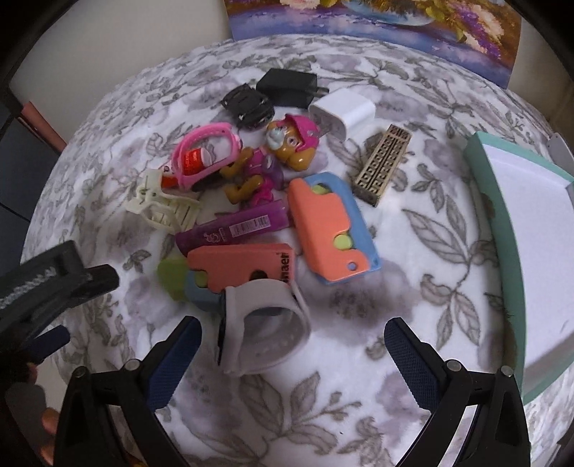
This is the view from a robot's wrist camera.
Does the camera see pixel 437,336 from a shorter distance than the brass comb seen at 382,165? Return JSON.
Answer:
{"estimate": true}
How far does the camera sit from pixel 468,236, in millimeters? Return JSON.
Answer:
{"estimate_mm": 129}
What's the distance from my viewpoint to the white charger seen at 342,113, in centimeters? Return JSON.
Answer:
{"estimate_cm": 14.4}
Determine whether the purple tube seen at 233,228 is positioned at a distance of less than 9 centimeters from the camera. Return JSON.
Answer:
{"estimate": false}
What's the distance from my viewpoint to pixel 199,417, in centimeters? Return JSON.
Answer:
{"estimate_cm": 11.5}
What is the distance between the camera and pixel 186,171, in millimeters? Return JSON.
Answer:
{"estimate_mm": 155}
